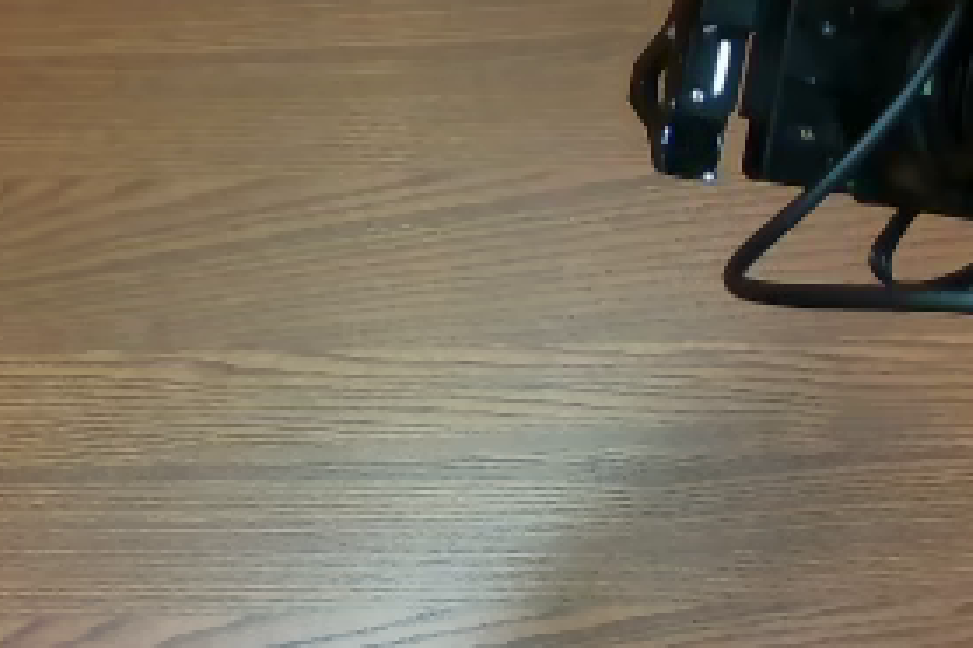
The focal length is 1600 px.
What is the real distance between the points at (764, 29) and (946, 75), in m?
0.067
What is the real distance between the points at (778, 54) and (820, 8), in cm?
1.9
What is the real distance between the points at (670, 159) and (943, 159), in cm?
8.6
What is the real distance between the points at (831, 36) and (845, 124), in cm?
2.7
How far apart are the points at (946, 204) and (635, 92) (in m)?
0.117
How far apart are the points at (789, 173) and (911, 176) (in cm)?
3.6
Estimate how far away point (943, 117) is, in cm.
45.6
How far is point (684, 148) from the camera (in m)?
0.512
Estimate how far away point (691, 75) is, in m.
0.502
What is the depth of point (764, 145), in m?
0.492
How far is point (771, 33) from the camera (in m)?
0.493
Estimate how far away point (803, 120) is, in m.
0.493
